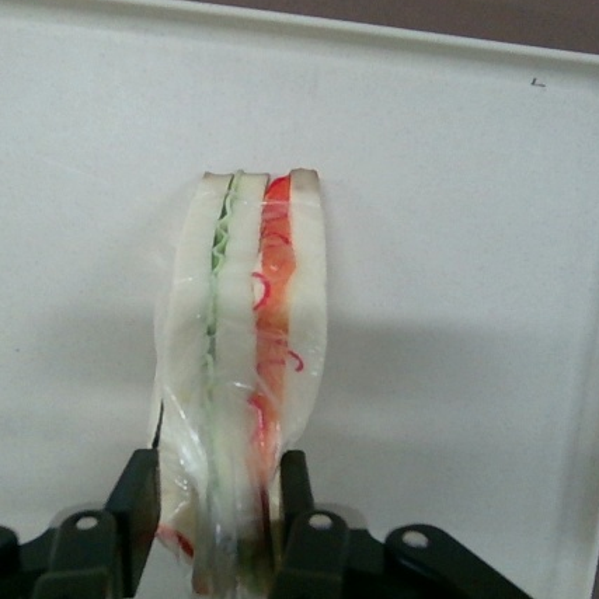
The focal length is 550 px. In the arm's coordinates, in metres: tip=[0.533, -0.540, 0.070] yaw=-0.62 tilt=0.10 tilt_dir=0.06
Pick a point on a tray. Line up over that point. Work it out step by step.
Tray: pixel (13, 135)
Spot straight below the gripper: (221, 477)
Gap right in the image ≈ -0.077 m
Gap up in the image ≈ 0.113 m
Image right, in the arm's axes = (cos(yaw), sin(yaw)) = (cos(-0.62), sin(-0.62)) = (0.814, -0.581)
Image up, in the arm's axes = (-sin(yaw), cos(yaw)) = (0.581, 0.814)
Move = gap right × image right + gap up × image up = -0.077 × (0.814, -0.581) + 0.113 × (0.581, 0.814) = (0.003, 0.137) m
Target = tip + move = (0.533, -0.540) + (0.003, 0.137) = (0.536, -0.403) m
Length of the move = √(0.003² + 0.137²) = 0.137 m
Lined up to begin with (within 0.02 m)? 0.137 ≥ 0.02, so no
